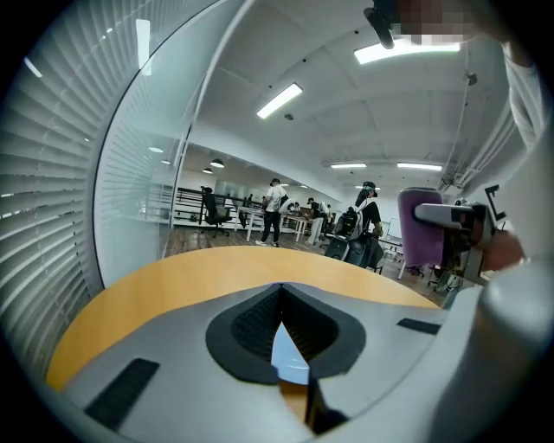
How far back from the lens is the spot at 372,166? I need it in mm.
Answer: approximately 4338 mm
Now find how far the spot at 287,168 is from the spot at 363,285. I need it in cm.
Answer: approximately 454 cm
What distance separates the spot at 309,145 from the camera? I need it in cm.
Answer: approximately 453 cm
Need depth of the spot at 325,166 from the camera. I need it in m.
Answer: approximately 5.47 m
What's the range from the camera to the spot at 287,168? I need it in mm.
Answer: approximately 4452 mm
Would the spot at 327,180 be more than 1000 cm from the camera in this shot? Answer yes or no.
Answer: no
